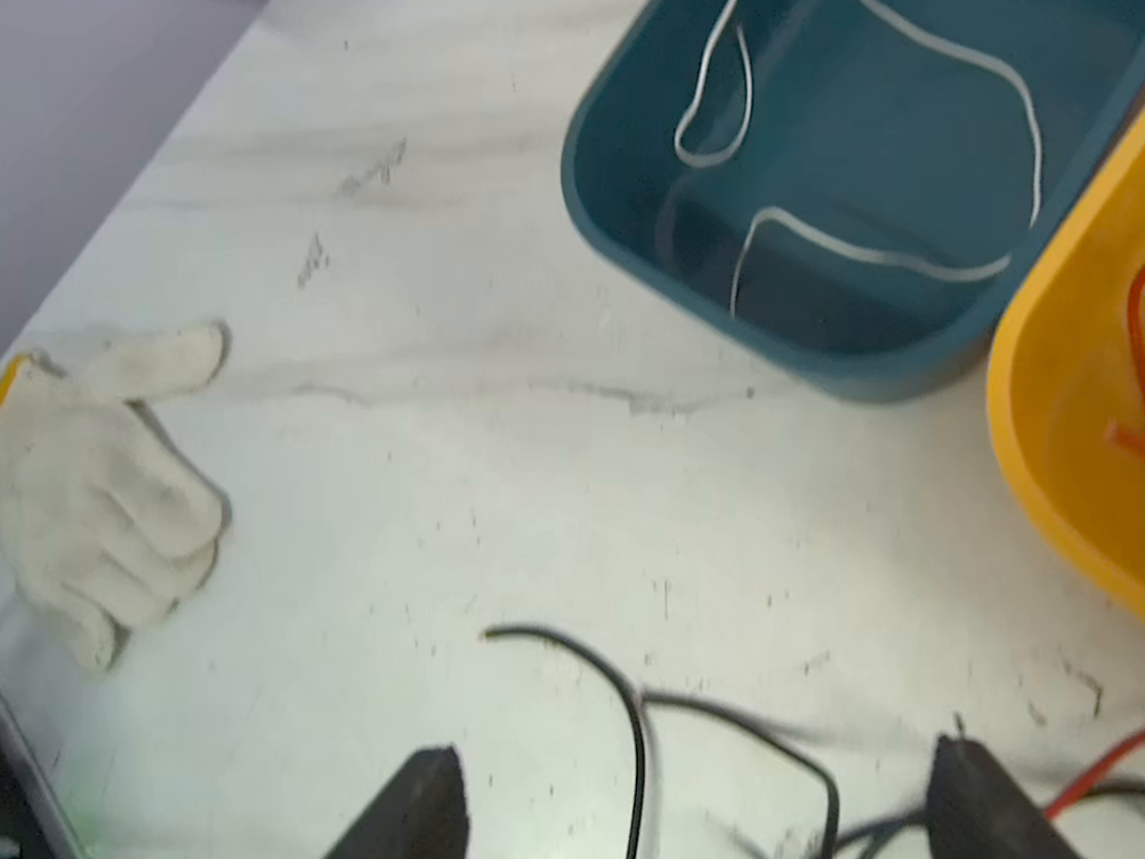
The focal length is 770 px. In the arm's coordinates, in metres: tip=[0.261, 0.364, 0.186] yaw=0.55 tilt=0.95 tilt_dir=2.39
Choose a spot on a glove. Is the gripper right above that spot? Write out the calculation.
Glove: at (103, 475)
Going straight down, the gripper lands at: (870, 746)
Gap right in the picture ≈ -0.349 m
Gap up in the picture ≈ 0.110 m
Picture right, in the arm's axes = (cos(yaw), sin(yaw)) = (cos(0.55), sin(0.55)) = (0.853, 0.523)
Picture up, in the arm's axes = (-sin(yaw), cos(yaw)) = (-0.523, 0.853)
Move = gap right · picture right + gap up · picture up = -0.349 · (0.853, 0.523) + 0.110 · (-0.523, 0.853) = (-0.355, -0.089) m
Goal = tip + move = (0.261, 0.364) + (-0.355, -0.089) = (-0.094, 0.275) m
Length of the move = √((-0.355)² + (-0.089)²) = 0.366 m
Lined up (within 0.02 m)? 0.366 ≥ 0.02, so no
